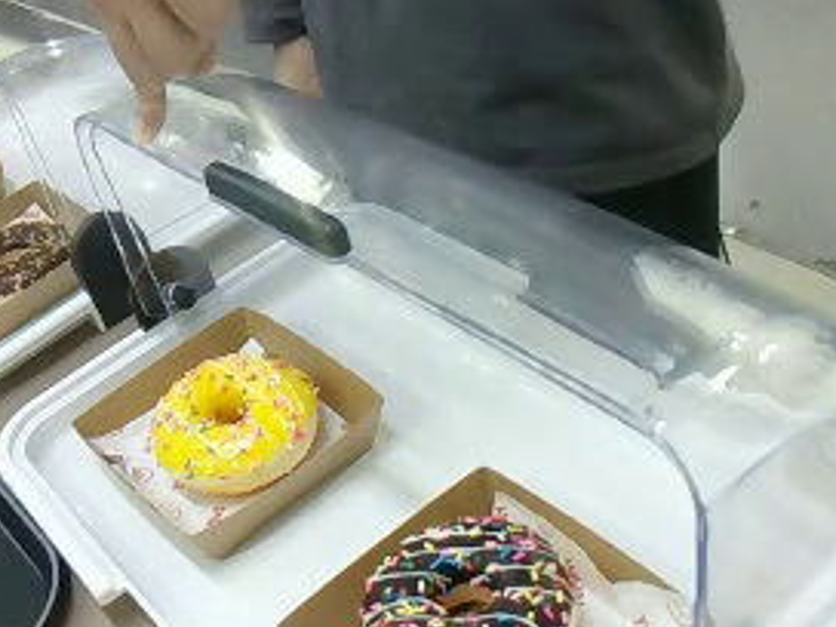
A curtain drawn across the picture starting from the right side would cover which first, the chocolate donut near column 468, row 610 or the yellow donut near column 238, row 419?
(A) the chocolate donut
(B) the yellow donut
A
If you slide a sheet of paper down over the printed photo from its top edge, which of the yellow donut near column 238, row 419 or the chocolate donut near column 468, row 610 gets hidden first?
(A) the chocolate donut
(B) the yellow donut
B
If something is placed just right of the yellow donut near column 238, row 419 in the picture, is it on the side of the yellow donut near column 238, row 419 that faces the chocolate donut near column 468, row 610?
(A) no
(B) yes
B
